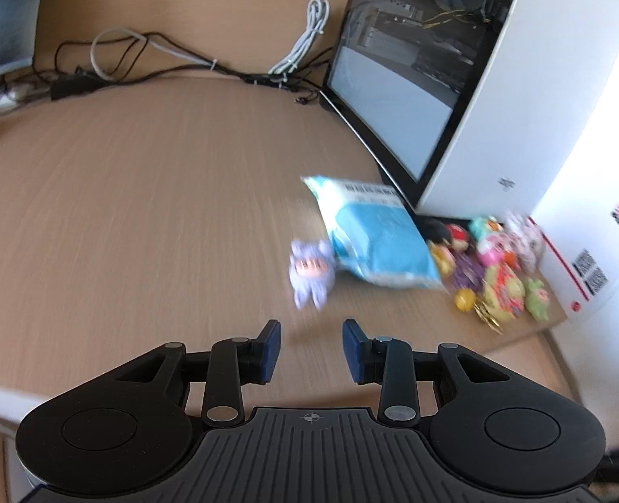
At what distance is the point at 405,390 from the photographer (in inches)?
2.71

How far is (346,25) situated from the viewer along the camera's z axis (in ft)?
1.44

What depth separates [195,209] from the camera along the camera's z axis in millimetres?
245

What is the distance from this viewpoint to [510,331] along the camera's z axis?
0.779 ft

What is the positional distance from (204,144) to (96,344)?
256mm

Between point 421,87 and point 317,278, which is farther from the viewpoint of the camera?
point 421,87

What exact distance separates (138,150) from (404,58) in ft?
1.06

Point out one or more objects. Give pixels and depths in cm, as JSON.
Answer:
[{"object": "lilac plush toy", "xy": [310, 276], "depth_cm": 19.5}, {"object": "desk", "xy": [149, 189], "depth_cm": 24.7}]

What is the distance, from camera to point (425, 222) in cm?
27.6

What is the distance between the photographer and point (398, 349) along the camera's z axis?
0.09 metres

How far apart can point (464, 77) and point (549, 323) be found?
0.29 meters

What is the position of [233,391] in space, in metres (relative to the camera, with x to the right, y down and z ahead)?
(-0.020, 0.036, 0.070)

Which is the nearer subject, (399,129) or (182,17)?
(399,129)

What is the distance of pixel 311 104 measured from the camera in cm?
51.9

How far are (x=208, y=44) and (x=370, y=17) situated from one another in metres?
0.32

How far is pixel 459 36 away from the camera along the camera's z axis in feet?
0.67

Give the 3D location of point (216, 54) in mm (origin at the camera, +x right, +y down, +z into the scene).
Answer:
(-187, -393, 491)
